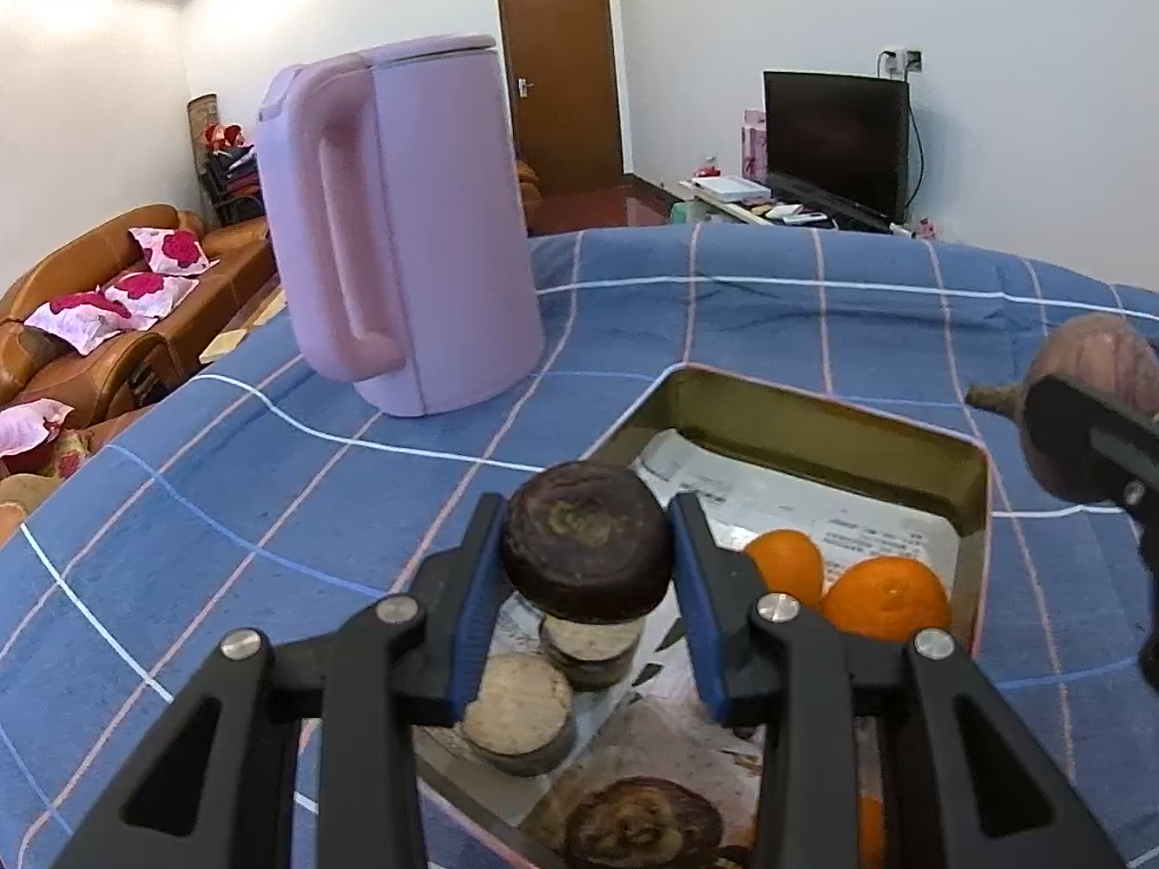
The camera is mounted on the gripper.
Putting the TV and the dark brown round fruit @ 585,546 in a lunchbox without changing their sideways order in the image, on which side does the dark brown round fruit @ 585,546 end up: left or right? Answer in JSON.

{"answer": "left"}

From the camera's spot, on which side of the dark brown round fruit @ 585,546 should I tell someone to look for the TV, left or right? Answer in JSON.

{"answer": "right"}

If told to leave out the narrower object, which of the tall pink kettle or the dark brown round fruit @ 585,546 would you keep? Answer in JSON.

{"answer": "the tall pink kettle"}

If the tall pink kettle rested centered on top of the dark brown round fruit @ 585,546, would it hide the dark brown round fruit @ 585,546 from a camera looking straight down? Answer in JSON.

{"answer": "yes"}

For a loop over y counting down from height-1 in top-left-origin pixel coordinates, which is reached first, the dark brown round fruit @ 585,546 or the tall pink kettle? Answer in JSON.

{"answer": "the dark brown round fruit"}

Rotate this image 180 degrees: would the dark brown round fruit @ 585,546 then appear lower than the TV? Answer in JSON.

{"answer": "no"}

